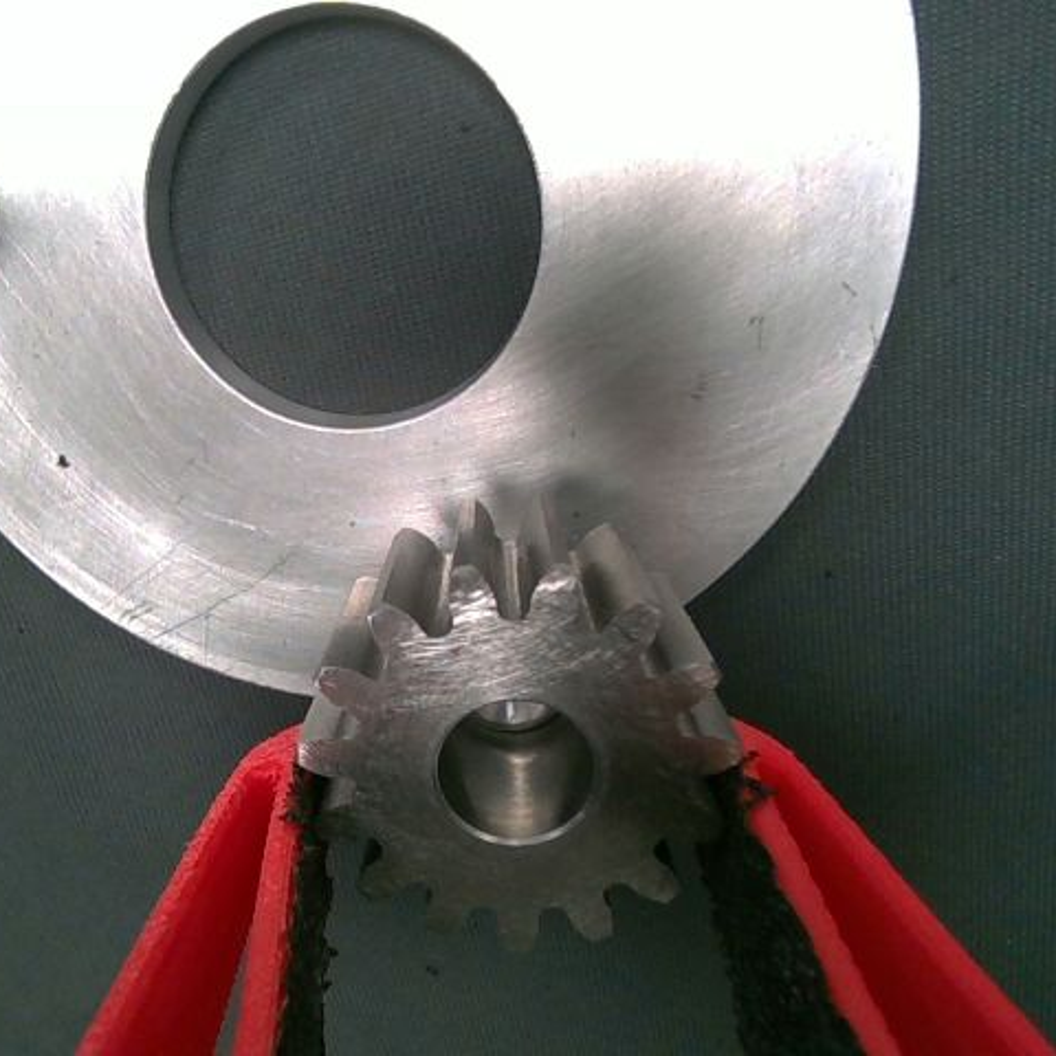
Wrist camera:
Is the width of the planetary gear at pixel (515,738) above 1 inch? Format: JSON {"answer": true}
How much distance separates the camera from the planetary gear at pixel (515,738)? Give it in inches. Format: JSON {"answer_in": 3.4}
